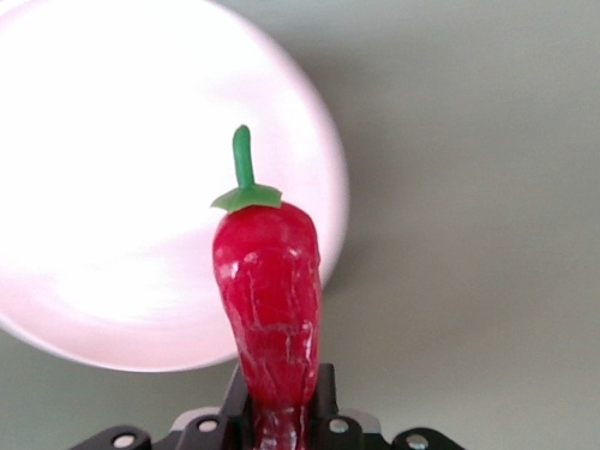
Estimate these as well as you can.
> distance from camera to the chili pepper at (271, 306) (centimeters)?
about 12.7 cm
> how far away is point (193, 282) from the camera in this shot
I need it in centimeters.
about 26.0 cm
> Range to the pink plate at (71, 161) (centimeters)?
about 23.2 cm
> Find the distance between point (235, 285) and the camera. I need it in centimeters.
about 12.6 cm
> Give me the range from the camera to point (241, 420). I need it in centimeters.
about 12.8 cm
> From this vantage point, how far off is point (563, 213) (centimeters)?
about 26.8 cm
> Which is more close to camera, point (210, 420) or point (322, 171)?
point (210, 420)
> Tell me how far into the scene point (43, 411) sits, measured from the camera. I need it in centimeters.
about 30.0 cm
